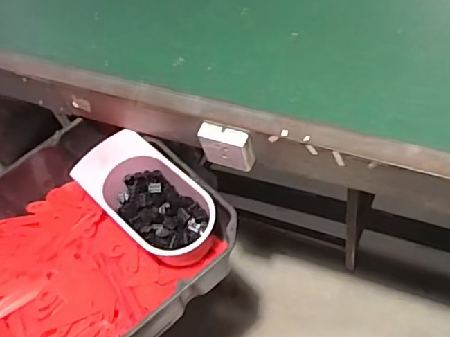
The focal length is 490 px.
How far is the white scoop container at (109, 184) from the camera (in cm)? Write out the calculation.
Endpoints: (96, 146), (206, 252)
True span ≈ 29.8 cm
Span in the image = sqrt((206 - 96)^2 + (252 - 146)^2) = 153 px
Distance = focal length * true span / span in the image = 490 * 29.8 / 153 = 95.4 cm
